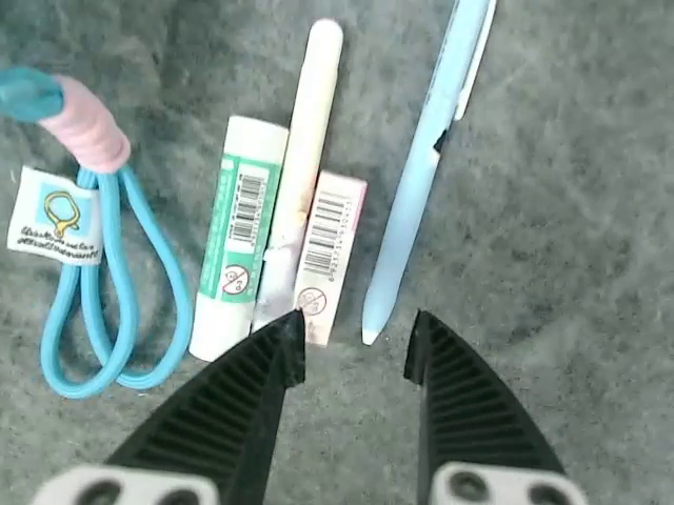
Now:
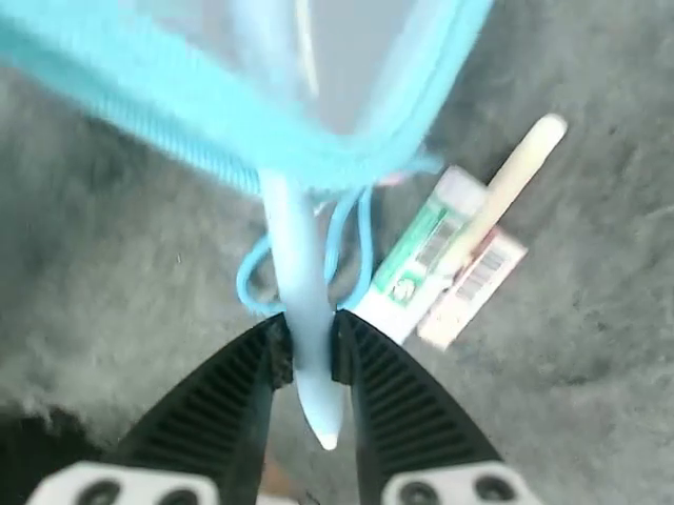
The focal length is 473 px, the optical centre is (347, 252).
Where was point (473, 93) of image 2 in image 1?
[221, 30]
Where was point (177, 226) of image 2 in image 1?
out of view
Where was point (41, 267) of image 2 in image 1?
out of view
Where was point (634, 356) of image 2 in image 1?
[576, 275]
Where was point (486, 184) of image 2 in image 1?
[286, 125]
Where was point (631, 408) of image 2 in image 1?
[614, 347]
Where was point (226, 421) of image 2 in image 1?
on the gripper
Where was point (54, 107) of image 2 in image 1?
out of view
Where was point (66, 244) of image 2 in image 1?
out of view
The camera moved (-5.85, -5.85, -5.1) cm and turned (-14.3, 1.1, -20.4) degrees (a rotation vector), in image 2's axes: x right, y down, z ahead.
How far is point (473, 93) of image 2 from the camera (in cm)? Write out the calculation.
Match in image 1: (221, 30)
Lens distortion: small
With the camera's turn undone = (221, 30) rotated by (14.3, -1.1, 20.4) degrees = (312, -177)
Disparity in y = -177 − 93 = -270 px
Pixels from centre = -177 − 252 = -429 px
Depth = (focal length × move down − pixels from centre × move ahead) ÷ disparity = (473 × (-5.85) − (-429) × (-5.1)) ÷ (-270) = (-2767.05 − 2187.9) ÷ (-270) = -4954.95 ÷ (-270) = 18.4 cm
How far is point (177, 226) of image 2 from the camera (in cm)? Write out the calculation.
Match in image 1: out of view, so can't triangulate
Depth by eye ≈ 21.1 cm
